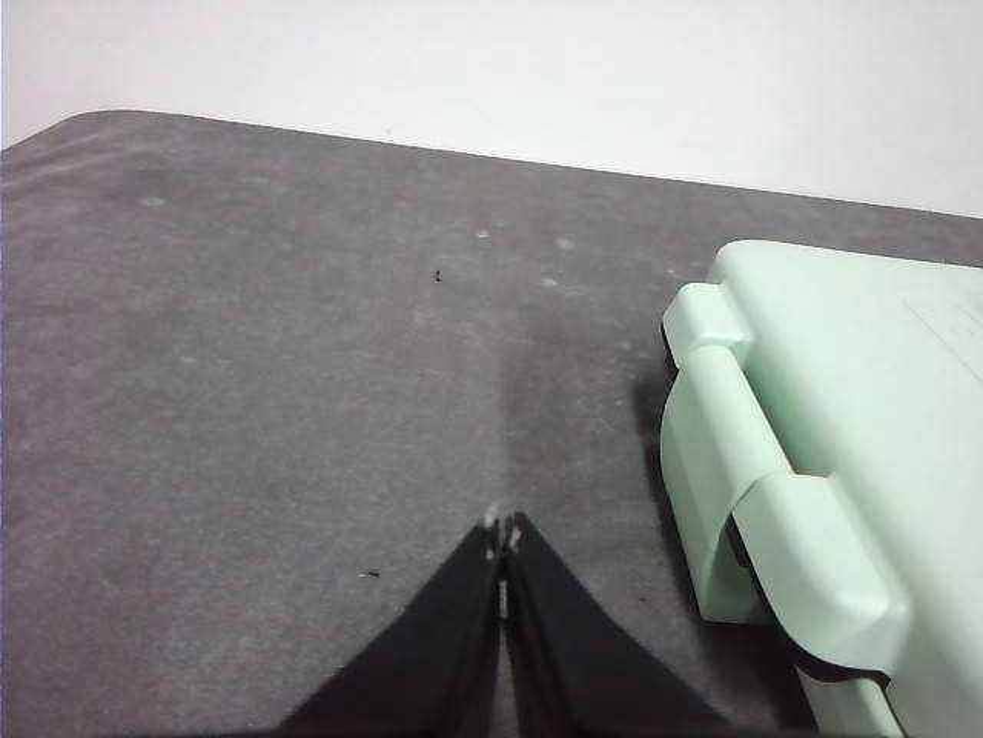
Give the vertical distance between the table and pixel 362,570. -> Its height is 0.000 m.
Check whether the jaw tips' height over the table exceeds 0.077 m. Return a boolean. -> True
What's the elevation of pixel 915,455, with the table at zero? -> Its height is 0.086 m.
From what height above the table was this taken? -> It's 0.207 m up.
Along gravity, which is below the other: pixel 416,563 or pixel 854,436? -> Pixel 416,563 is lower.
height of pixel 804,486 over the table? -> Its height is 0.076 m.
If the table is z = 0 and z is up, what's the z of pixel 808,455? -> It's 0.074 m up.
